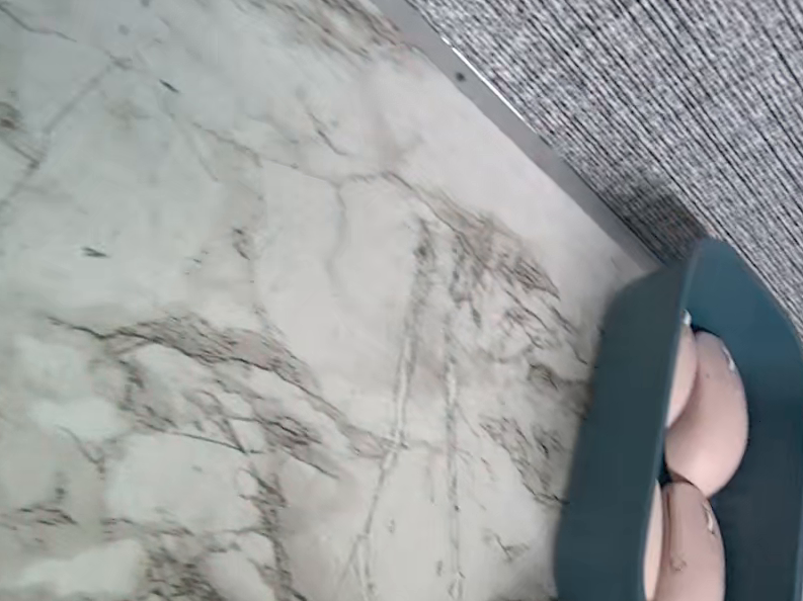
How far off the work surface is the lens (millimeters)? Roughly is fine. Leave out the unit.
253

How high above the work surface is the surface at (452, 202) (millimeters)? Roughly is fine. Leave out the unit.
0

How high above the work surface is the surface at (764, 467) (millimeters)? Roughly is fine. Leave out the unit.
42

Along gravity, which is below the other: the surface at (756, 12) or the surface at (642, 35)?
surface at (642, 35)

